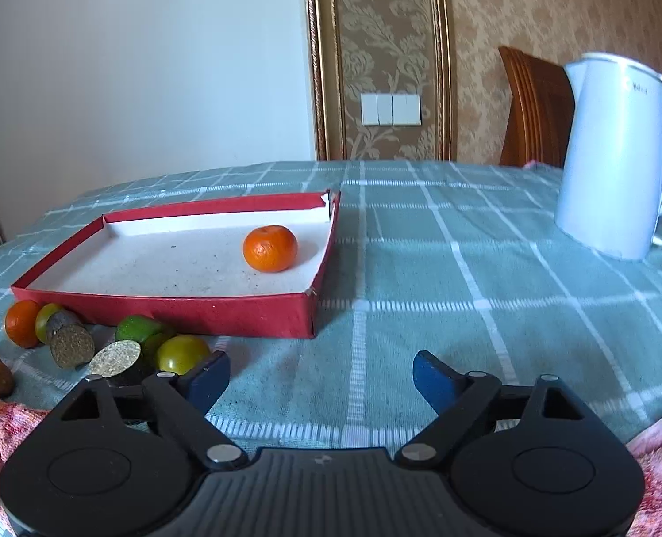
the checked green tablecloth near (x=458, y=292) depth estimate (centimeters) ... 23.9
camera-to-point (x=40, y=326) distance (centimeters) ... 18.0
line length point (x=377, y=130) to the checked green tablecloth near (x=458, y=292) (centimeters) ... 72.6
sensor-to-point (x=588, y=400) distance (centimeters) ... 13.7
camera-to-point (x=315, y=481) distance (centimeters) ... 4.8
depth to point (x=456, y=79) (centimeters) ... 84.3
